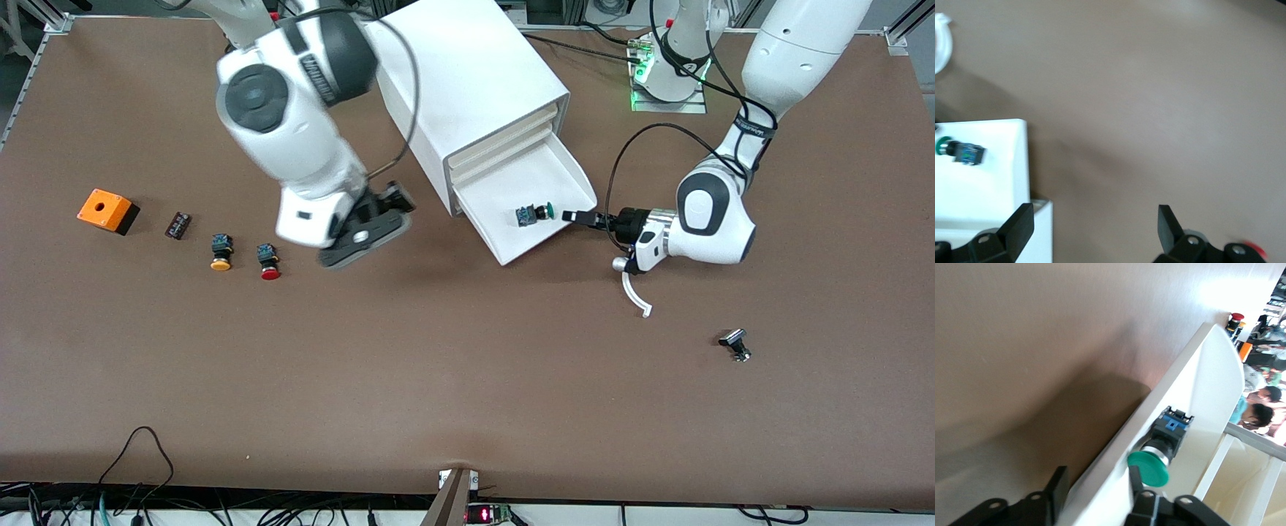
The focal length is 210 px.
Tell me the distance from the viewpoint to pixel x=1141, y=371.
The estimated depth of pixel x=1141, y=371 from the camera is 326 mm.
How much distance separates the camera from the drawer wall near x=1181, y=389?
The camera sees the drawer wall near x=1181, y=389 at a depth of 260 mm.
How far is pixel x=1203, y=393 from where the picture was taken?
The depth of pixel x=1203, y=393 is 302 mm.
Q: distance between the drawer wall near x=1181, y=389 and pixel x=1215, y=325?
The distance from the drawer wall near x=1181, y=389 to pixel x=1215, y=325 is 80 mm.
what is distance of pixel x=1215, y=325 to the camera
The estimated depth of pixel x=1215, y=325 from the camera is 220 mm.
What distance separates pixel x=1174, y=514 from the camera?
Pixel x=1174, y=514 appears at a camera distance of 105 mm.
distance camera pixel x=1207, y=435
The distance between the lens and pixel x=1207, y=435 is 357 mm.
